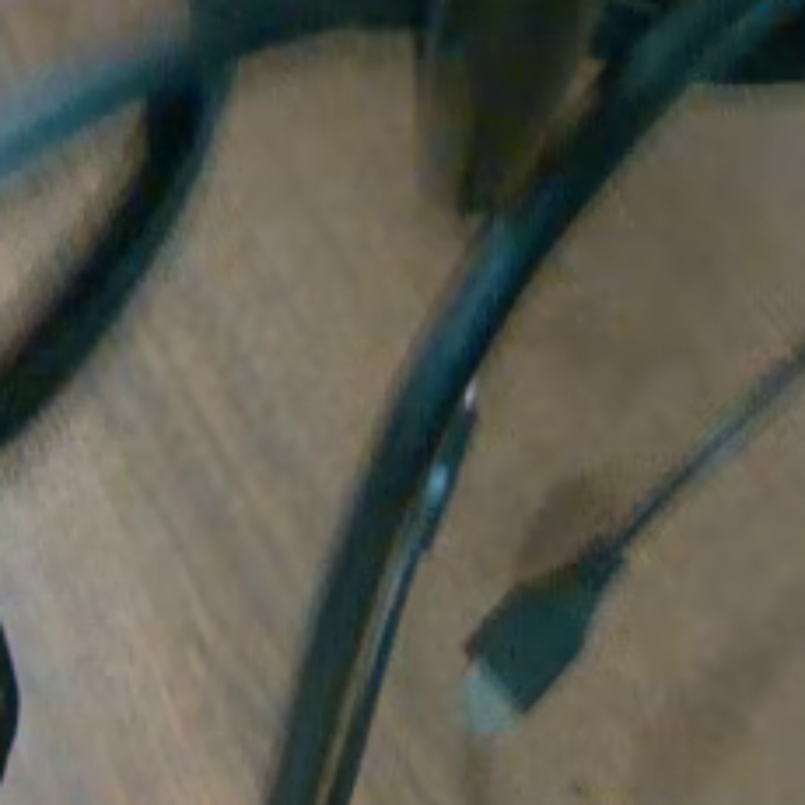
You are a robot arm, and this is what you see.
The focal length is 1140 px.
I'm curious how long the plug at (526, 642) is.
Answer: Looks like 0.058m.
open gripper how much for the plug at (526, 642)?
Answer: Maybe 0.025m.
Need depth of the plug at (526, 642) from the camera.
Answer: Close to 0.303m.
